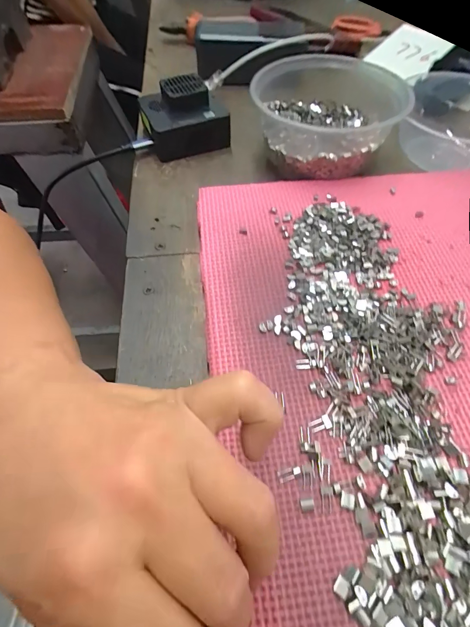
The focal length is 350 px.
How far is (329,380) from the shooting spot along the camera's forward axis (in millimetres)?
207

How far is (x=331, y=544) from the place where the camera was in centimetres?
16.5

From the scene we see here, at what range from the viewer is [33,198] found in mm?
579

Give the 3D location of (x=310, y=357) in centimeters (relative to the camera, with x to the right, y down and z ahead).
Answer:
(4.7, 2.7, 21.5)

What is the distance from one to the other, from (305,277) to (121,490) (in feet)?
0.614

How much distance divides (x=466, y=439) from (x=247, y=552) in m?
0.145

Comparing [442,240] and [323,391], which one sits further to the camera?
[442,240]

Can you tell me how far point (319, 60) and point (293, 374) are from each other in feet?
1.090

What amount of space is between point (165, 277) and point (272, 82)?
0.230 meters

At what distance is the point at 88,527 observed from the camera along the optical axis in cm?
9.3

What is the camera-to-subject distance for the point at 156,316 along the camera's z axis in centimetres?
25.1

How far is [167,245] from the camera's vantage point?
11.45 inches

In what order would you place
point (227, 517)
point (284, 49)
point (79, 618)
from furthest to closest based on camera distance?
point (284, 49)
point (227, 517)
point (79, 618)

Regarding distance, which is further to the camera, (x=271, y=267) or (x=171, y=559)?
(x=271, y=267)

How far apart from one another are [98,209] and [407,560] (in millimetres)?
619

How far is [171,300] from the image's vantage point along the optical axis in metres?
0.259

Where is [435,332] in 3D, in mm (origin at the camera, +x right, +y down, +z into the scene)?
(127, 12, 221)

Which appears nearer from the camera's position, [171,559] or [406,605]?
[171,559]

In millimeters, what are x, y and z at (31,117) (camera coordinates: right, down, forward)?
(-286, -276, 490)

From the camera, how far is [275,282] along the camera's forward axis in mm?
248

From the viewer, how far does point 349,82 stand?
0.356m

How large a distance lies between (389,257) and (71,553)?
252 millimetres

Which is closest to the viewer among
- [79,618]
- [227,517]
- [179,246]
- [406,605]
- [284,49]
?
[79,618]
